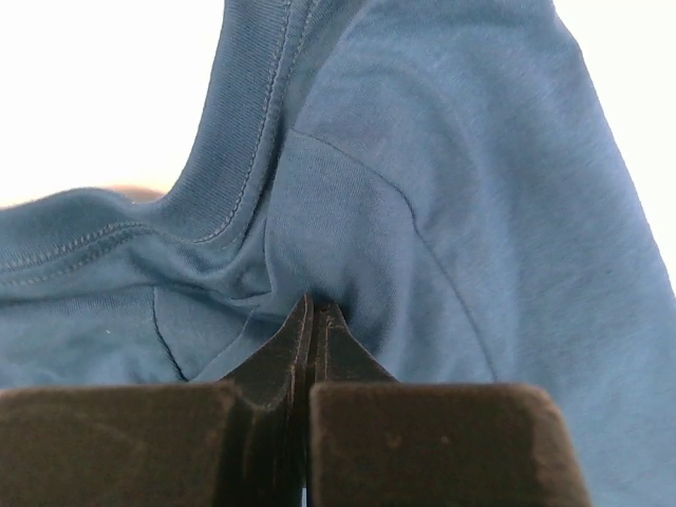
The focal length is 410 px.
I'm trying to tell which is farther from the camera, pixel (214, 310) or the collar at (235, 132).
The more distant is pixel (214, 310).
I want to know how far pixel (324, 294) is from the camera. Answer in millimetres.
Around 146 mm.
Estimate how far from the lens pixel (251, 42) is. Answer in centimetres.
The depth is 12.4 cm.
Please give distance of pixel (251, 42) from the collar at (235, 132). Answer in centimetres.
Roughly 2.7 cm.
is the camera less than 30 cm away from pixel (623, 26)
Yes.
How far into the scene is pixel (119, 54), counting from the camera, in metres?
Approximately 0.126 m.
